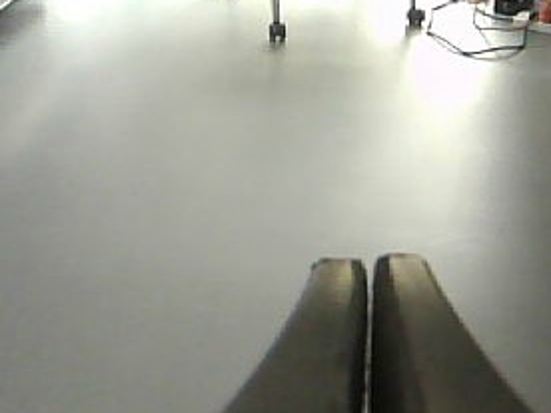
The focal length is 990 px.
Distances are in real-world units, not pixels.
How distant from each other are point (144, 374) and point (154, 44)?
4.729ft

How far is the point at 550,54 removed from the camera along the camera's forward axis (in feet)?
8.969

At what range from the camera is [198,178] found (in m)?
2.173

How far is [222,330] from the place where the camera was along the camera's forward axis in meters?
1.711

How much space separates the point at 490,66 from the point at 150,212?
1.112 meters

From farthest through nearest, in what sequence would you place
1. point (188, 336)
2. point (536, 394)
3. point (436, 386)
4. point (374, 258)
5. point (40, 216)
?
point (40, 216) > point (374, 258) > point (188, 336) > point (536, 394) > point (436, 386)

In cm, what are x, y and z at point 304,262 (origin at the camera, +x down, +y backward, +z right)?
(10.5, -187.8, 5.5)

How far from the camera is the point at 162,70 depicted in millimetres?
2701

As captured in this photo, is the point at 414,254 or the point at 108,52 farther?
the point at 108,52

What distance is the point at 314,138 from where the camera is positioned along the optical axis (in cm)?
231.9

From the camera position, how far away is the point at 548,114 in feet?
7.833

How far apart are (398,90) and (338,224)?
2.260 ft

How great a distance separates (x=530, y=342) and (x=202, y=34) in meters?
1.623

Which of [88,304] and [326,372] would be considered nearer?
[326,372]

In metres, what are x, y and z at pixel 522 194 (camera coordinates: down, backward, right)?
(-0.022, -2.060, 0.520)

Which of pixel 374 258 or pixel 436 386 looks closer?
pixel 436 386

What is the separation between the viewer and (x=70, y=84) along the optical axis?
261.1cm

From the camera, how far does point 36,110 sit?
2482 millimetres

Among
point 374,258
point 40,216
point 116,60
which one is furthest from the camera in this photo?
point 116,60

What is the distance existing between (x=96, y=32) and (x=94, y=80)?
13.90 inches

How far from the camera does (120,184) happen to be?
7.066ft

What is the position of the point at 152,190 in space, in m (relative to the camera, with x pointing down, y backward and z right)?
(-0.035, -2.134, -0.258)

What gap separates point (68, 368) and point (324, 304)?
1.595 meters
